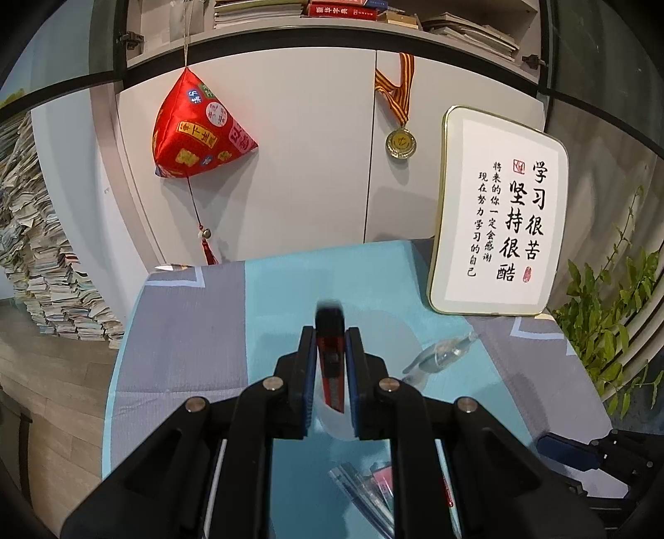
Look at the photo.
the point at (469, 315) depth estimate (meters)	0.276
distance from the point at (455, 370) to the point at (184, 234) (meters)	0.588
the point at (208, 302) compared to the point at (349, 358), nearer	point at (349, 358)
